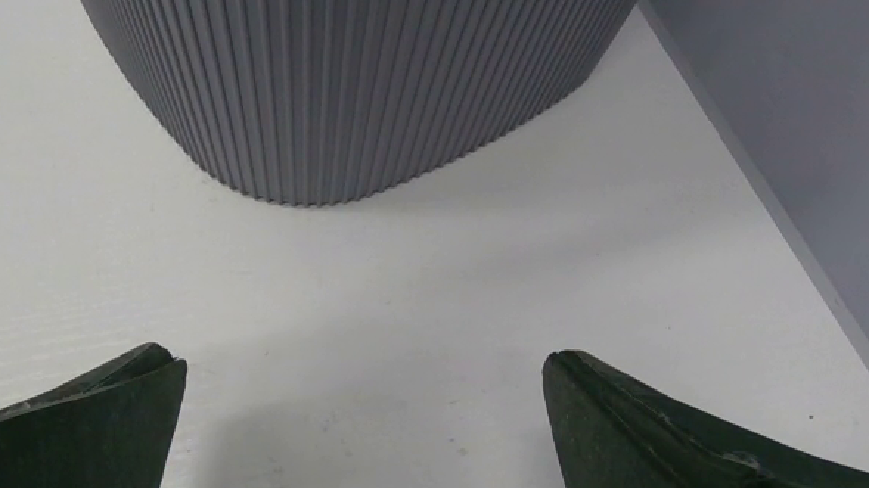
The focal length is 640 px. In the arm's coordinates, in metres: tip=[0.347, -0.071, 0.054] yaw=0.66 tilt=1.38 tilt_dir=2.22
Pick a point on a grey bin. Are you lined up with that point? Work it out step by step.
Grey bin: at (331, 56)
Where the gripper would land if lowered vertically: (345, 430)
Error right in the image: about -0.011 m
Error up in the image: about 0.077 m
Image right, in the arm's axes = (cos(yaw), sin(yaw)) = (cos(0.66), sin(0.66)) = (0.790, 0.613)
Image up, in the arm's axes = (-sin(yaw), cos(yaw)) = (-0.613, 0.790)
Move = error right * image right + error up * image up = -0.011 * (0.790, 0.613) + 0.077 * (-0.613, 0.790) = (-0.056, 0.054) m
New position = tip + move = (0.347, -0.071) + (-0.056, 0.054) = (0.291, -0.017) m
Length of the move = sqrt((-0.056)^2 + 0.054^2) = 0.078 m
Lined up (within 0.02 m)? 0.078 >= 0.02, so no
